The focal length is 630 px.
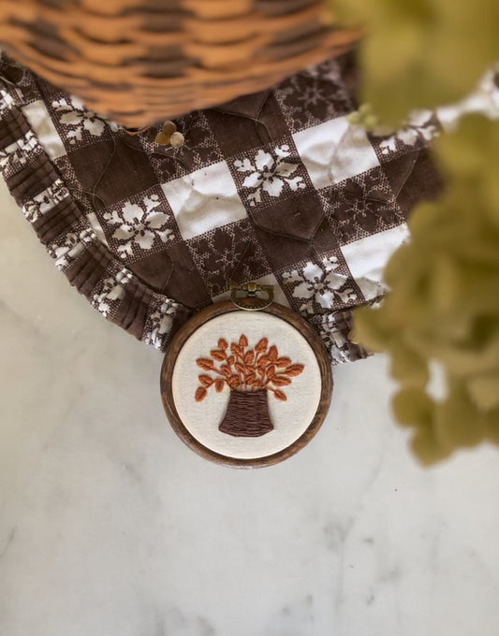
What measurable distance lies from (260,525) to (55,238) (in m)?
0.27

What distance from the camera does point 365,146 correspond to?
1.43 feet

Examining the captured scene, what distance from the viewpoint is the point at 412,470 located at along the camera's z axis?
505mm

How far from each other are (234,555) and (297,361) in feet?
0.58

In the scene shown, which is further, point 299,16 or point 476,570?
point 476,570

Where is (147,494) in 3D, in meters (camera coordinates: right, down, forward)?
(-0.08, 0.14, 0.51)

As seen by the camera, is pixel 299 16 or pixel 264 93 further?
pixel 264 93

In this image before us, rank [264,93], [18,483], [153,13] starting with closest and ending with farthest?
[153,13] → [264,93] → [18,483]

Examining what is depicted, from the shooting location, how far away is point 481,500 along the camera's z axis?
50 centimetres

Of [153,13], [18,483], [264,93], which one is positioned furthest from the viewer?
[18,483]

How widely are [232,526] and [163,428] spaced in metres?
0.10

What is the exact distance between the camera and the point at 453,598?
0.50 meters

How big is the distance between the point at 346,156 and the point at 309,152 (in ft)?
0.09

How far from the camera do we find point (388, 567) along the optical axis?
50cm

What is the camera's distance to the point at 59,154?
1.48 feet

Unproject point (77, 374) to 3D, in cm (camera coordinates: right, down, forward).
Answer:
(-14, 5, 51)

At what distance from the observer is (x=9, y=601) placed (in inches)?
20.1

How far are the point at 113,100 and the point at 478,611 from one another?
0.47 m

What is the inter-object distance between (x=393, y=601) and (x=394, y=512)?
0.24ft

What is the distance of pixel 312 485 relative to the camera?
51 centimetres

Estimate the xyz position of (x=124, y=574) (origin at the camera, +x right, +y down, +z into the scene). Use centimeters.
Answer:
(-10, 21, 51)

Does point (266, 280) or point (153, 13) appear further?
point (266, 280)

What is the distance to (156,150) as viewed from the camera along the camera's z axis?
0.45 meters
